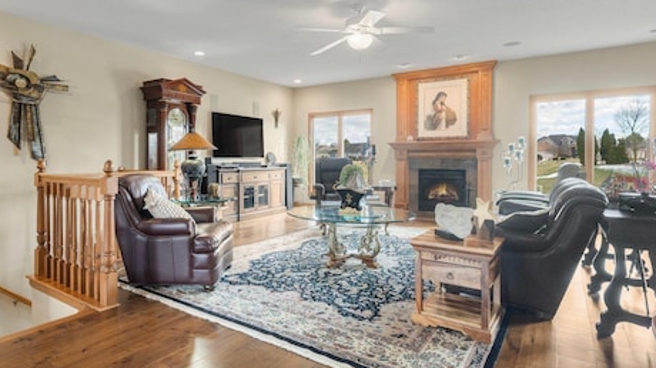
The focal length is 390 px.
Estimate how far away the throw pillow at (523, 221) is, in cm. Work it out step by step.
Edge pixels: (496, 225), (549, 219)
Real size ≈ 38.3 cm
Size in pixels = √((549 - 496)² + (225 - 219)²) = 53 px
Depth = focal length × real size / size in pixels = 390 × 38.3 / 53 = 281.8 cm
